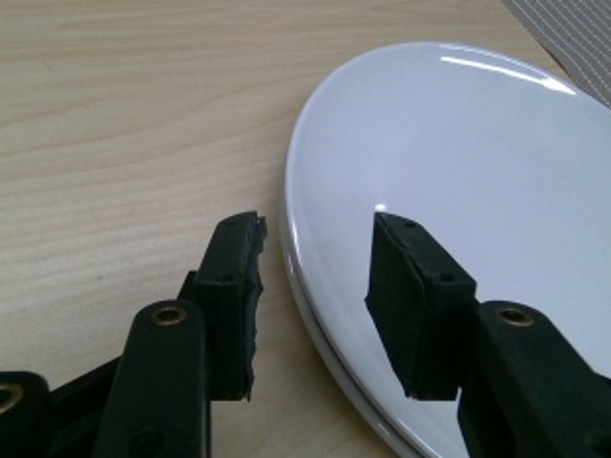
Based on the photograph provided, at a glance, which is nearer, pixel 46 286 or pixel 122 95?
pixel 46 286

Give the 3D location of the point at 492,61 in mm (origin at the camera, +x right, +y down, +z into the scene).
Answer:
(98, -88, 229)

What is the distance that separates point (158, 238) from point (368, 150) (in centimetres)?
10.0

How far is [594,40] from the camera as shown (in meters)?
0.331

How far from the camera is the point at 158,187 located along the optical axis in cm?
16.8

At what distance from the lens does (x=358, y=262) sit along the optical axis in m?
0.168

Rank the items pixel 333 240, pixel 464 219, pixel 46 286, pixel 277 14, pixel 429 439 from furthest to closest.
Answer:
1. pixel 277 14
2. pixel 464 219
3. pixel 333 240
4. pixel 46 286
5. pixel 429 439

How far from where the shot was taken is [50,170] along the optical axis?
0.518 ft

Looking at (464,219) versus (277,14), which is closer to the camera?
(464,219)

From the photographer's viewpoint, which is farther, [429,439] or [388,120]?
[388,120]

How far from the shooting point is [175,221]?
16.3 cm

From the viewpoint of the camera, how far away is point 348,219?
176mm

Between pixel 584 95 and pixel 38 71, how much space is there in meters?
0.272

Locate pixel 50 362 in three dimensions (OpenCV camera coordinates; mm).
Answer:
(-79, 41, 127)

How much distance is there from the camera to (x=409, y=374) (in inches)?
3.10

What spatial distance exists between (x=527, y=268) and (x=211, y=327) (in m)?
0.169

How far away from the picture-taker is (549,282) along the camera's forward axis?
19.5 centimetres

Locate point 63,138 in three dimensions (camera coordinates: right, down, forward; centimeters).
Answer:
(-9.8, -3.7, 16.6)

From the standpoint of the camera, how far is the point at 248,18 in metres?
0.235

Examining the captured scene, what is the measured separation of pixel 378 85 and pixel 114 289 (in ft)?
0.482

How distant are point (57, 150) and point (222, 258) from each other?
12.5cm

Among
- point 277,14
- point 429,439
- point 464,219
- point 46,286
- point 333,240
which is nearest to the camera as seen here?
point 429,439

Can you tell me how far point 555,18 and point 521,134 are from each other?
0.549 ft
